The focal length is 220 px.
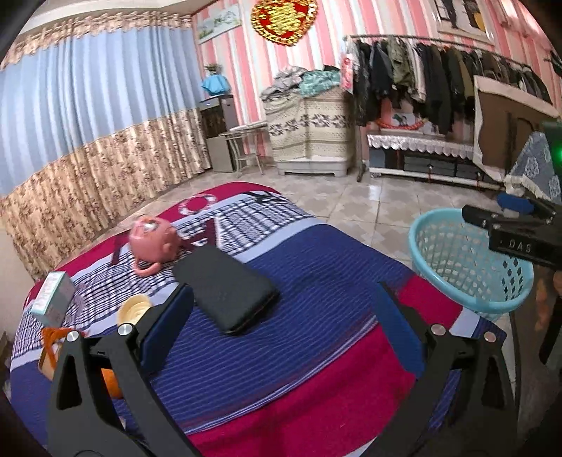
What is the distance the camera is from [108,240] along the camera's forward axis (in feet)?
1.237

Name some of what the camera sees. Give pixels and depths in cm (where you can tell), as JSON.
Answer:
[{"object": "small box", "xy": [54, 297]}, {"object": "clothes rack", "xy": [439, 77], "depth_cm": 102.8}, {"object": "yellow cup", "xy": [132, 309], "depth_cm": 22.4}, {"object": "black flat case", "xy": [228, 288], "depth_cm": 24.0}, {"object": "striped table", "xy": [299, 352], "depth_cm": 17.3}, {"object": "pink teapot", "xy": [151, 243], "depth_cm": 28.9}]

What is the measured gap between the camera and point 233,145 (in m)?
2.534

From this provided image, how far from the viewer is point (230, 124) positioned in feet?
8.200

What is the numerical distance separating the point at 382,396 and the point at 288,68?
7.728 ft

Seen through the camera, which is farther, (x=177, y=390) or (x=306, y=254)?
(x=306, y=254)

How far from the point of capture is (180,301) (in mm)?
89

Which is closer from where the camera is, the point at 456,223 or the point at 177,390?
the point at 177,390

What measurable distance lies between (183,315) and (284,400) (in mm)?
116

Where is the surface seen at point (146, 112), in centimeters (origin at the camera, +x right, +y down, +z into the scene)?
(-156.2, -130.2, 194.1)

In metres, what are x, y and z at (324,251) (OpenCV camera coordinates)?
(0.060, 0.037, 0.289)

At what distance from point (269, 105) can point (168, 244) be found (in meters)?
1.953

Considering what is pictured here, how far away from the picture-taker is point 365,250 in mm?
286

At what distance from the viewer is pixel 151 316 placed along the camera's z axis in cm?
7.1

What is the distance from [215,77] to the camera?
7.304 ft

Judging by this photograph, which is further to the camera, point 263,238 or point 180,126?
point 180,126

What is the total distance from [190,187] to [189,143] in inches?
25.49

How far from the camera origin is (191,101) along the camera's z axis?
2407mm
